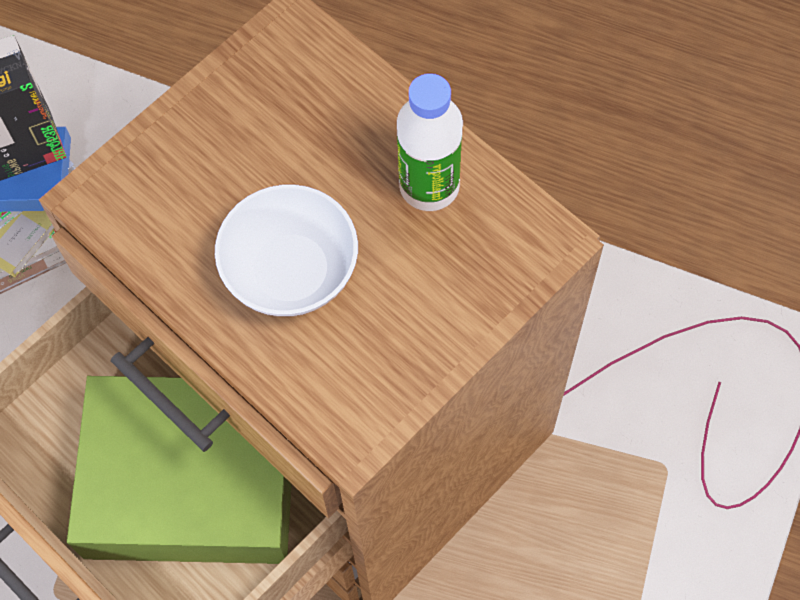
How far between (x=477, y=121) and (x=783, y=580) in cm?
94.5

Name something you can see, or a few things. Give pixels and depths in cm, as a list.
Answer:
- bowl [286, 250]: 113.0 cm
- bottle [429, 144]: 105.0 cm

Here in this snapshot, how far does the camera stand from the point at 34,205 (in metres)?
1.63

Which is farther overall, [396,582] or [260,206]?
[396,582]

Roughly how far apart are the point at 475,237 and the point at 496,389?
13.7 cm

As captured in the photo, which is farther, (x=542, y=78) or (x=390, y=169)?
(x=542, y=78)

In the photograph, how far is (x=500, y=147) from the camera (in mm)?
2526

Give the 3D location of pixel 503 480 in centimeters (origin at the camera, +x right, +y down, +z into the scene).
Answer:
(11.2, 19.5, 154.0)

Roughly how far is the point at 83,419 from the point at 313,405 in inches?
9.49

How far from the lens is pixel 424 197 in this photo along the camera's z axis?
112.4 centimetres

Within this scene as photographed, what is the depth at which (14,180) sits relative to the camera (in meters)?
1.63

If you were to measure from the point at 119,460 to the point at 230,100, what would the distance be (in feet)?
1.04

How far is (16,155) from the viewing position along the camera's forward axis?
1592 mm

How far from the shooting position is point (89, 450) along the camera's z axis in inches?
47.22

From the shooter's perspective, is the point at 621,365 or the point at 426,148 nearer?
the point at 426,148

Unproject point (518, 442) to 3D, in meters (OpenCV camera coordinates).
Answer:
(0.121, 0.145, 1.450)

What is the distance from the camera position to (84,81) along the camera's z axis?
1769 millimetres

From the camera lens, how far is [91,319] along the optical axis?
129.5 centimetres
